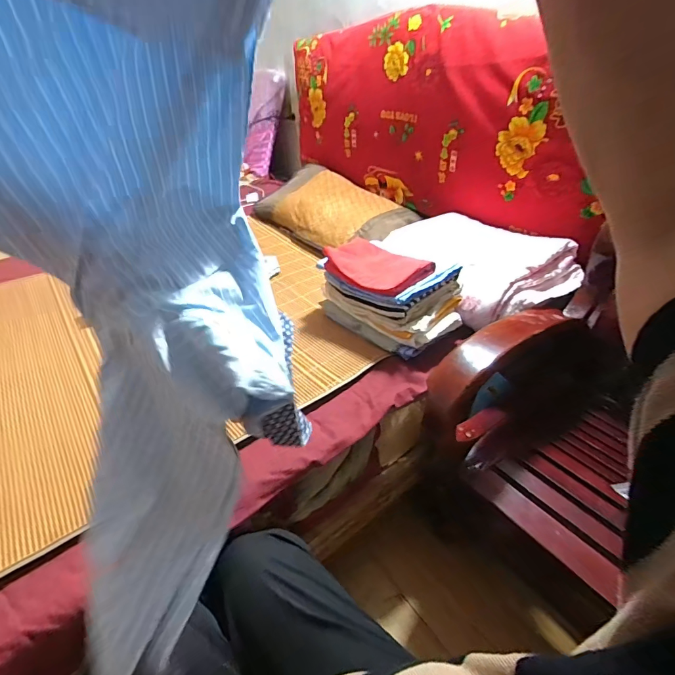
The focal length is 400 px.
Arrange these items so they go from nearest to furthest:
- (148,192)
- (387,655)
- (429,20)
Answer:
(148,192) → (387,655) → (429,20)

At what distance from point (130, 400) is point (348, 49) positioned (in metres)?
1.436

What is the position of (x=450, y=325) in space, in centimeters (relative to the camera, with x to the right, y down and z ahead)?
(23.5, -2.5, 83.0)

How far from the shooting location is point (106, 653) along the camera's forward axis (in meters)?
0.303

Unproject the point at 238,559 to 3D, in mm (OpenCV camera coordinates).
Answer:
(-135, 303, 543)

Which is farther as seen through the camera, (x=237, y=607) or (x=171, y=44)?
(x=237, y=607)

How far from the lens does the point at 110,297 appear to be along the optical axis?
0.351 m

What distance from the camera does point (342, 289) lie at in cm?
90.1

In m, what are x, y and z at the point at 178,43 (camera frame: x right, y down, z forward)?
(-0.112, -0.207, 0.279)

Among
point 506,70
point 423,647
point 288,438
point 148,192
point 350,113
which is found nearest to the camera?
point 148,192

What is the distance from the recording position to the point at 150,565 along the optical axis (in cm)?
34.0

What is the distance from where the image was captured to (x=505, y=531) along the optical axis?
2.439 feet

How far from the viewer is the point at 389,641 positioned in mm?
514

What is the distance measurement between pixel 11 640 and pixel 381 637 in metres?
0.438

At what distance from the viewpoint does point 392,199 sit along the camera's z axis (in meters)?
1.419

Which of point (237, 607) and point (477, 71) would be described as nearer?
point (237, 607)

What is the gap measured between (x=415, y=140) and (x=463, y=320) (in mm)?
680

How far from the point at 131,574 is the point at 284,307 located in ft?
2.510

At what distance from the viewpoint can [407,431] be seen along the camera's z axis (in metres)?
0.809

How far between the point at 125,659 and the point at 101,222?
0.343 metres

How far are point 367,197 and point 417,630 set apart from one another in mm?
1246

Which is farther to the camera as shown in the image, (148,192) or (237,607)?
(237,607)

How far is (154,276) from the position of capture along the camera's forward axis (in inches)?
14.62
